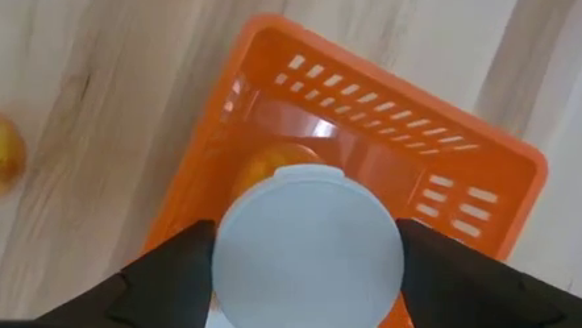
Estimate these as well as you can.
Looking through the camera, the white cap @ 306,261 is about 10 cm away.
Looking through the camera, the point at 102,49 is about 17 cm away.
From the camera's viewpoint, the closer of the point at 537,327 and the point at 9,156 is the point at 537,327.
